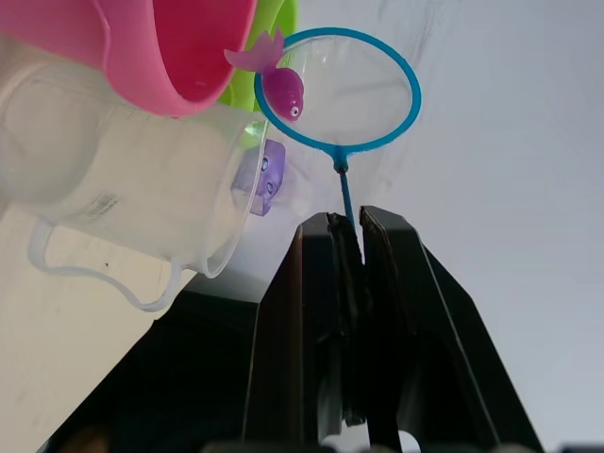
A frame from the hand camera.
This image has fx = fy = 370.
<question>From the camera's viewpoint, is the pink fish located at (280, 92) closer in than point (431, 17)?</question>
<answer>Yes</answer>
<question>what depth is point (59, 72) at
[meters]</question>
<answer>That's 0.180 m.</answer>
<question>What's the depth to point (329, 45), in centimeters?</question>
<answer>I'd say 17.0 cm.</answer>
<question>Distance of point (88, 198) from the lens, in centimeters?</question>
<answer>18.7 cm, roughly.</answer>
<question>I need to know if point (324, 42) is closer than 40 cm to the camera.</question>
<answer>Yes</answer>
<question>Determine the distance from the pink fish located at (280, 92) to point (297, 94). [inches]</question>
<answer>My estimate is 0.3 in.</answer>
